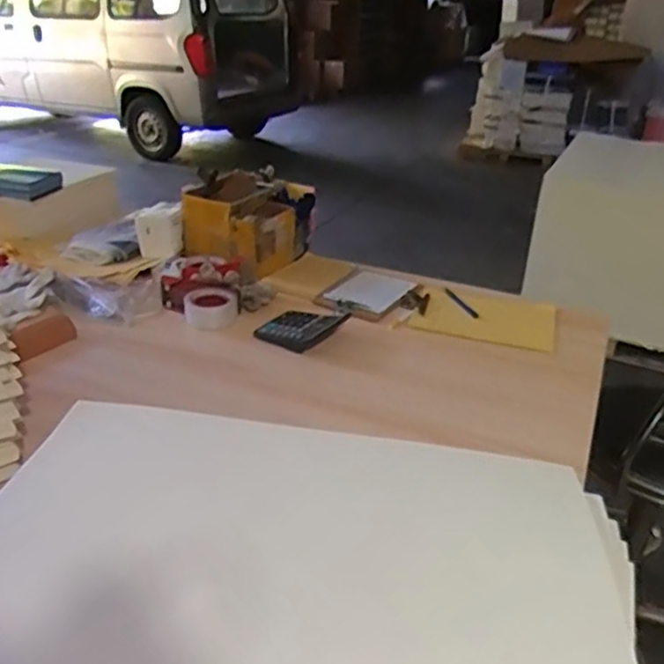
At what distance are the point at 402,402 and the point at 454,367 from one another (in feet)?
0.43

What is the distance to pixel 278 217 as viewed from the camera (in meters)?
1.36

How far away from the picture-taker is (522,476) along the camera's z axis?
63.2 cm

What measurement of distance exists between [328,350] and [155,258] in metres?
0.51

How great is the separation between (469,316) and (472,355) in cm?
15.9

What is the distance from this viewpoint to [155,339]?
3.794ft

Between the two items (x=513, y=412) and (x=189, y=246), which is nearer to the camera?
(x=513, y=412)

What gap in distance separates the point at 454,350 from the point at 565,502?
21.46 inches

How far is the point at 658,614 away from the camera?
1.42 metres

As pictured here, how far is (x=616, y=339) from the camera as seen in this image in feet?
9.02

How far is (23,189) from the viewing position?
1.47m

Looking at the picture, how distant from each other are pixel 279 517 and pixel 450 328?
73.0cm

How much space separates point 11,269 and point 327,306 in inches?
25.75

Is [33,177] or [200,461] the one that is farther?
[33,177]

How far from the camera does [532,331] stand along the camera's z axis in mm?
1197

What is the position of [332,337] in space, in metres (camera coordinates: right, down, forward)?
(0.001, 0.010, 1.132)

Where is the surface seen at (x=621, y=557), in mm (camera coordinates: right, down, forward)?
(241, 188, 545)

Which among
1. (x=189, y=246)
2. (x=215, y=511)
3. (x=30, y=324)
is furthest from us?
(x=189, y=246)

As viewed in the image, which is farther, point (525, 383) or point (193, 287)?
point (193, 287)

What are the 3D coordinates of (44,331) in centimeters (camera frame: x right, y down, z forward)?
(-49.0, -0.1, 111.8)

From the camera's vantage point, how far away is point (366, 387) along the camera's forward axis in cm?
102.9

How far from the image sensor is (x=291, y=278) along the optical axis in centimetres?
136.0

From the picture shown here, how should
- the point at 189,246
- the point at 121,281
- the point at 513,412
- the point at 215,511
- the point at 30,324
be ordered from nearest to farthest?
the point at 215,511 < the point at 513,412 < the point at 30,324 < the point at 121,281 < the point at 189,246
